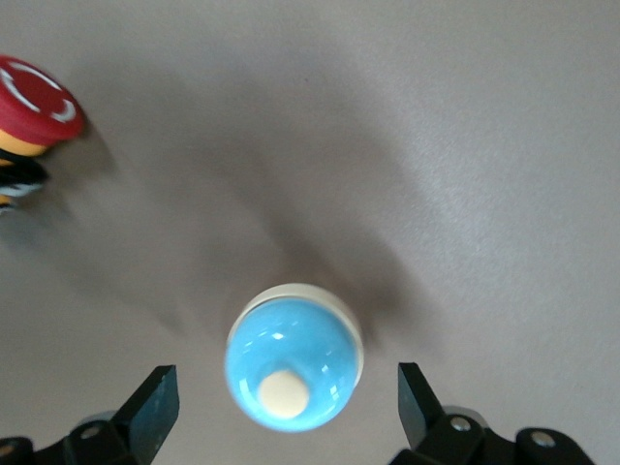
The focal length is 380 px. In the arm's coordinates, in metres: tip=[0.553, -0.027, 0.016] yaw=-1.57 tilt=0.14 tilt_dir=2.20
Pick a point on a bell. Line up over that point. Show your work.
Bell: at (294, 357)
Where the gripper would land: (287, 370)
Offset right in the picture ≈ 0.006 m
Offset up in the picture ≈ 0.016 m
Picture right, in the arm's axes = (cos(yaw), sin(yaw)) = (cos(-1.57), sin(-1.57)) = (0.001, -1.000)
Picture up, in the arm's axes = (-sin(yaw), cos(yaw)) = (1.000, 0.001)
Move = offset right * picture right + offset up * picture up = 0.006 * (0.001, -1.000) + 0.016 * (1.000, 0.001) = (0.016, -0.006) m
New position = tip + move = (0.553, -0.027) + (0.016, -0.006) = (0.569, -0.033) m
Length of the move = sqrt(0.016^2 + (-0.006)^2) = 0.017 m
Lined up before the move (within 0.02 m)? 0.017 < 0.02, so yes
